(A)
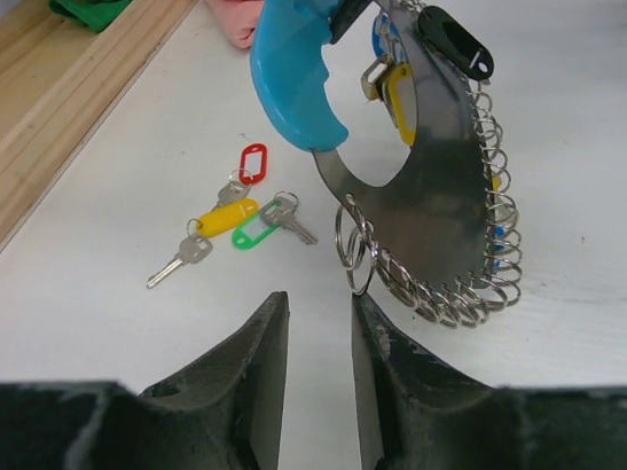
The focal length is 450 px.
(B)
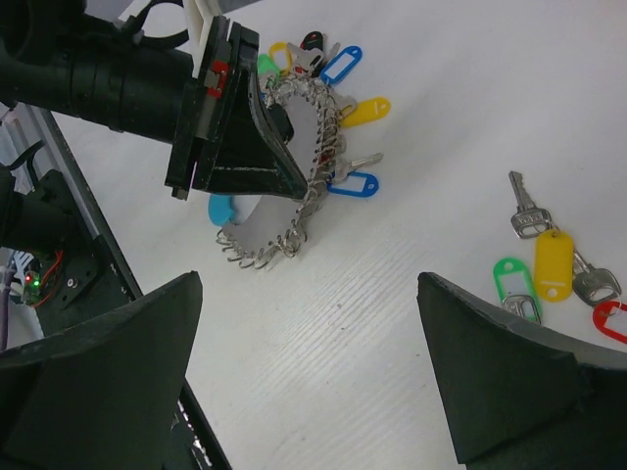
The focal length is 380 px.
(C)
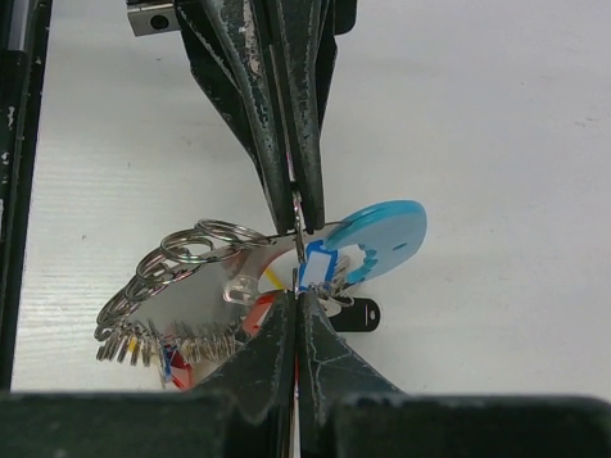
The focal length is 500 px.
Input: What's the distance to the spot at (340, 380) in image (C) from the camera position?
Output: About 8.2 cm from the camera.
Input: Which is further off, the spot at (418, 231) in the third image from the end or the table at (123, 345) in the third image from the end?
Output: The table at (123, 345) in the third image from the end is further.
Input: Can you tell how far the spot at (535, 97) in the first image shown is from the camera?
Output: 33.8 cm.
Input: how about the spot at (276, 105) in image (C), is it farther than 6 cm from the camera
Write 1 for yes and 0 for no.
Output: 1
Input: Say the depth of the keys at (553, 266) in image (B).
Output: I'd say 25.0 cm.
